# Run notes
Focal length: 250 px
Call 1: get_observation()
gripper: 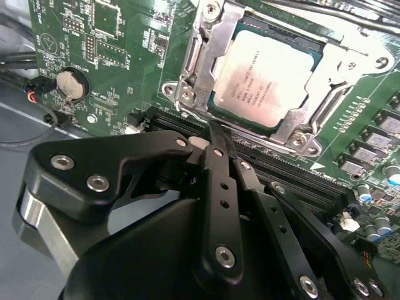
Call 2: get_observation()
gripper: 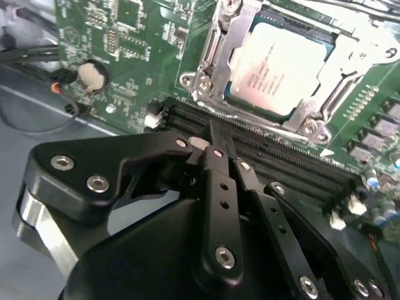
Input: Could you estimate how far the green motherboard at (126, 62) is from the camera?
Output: 7 in
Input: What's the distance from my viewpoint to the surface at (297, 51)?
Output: 5 in
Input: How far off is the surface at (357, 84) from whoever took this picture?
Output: 5 in
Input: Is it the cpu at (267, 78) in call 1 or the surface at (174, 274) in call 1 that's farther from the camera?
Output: the cpu at (267, 78) in call 1
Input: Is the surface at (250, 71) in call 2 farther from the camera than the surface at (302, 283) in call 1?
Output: yes
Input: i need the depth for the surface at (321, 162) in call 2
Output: 7 in
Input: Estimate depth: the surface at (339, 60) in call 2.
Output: 5 in
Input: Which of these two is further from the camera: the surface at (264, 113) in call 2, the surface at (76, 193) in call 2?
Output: the surface at (264, 113) in call 2
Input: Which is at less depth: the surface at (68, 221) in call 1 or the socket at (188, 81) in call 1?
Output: the surface at (68, 221) in call 1
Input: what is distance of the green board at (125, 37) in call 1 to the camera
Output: 6 in
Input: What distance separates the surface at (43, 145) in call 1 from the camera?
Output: 3 in
